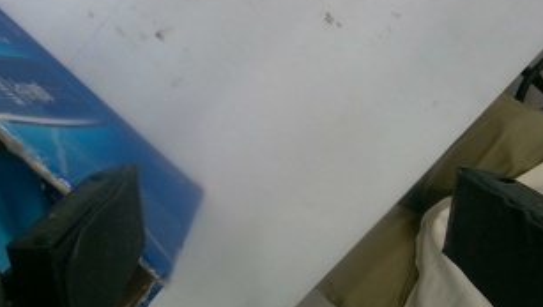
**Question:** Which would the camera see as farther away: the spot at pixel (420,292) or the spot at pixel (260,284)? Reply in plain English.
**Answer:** Of the spot at pixel (420,292) and the spot at pixel (260,284), the more remote from the camera is the spot at pixel (420,292).

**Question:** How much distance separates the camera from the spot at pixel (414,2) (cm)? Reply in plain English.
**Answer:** From the viewpoint of this photo, the spot at pixel (414,2) is 34.0 centimeters away.

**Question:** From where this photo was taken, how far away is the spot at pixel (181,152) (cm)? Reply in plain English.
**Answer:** The spot at pixel (181,152) lies at roughly 33.5 centimeters from the camera.

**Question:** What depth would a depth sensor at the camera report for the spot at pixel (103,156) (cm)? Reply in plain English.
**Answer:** Along the camera's viewing axis, the spot at pixel (103,156) is 22.7 centimeters out.

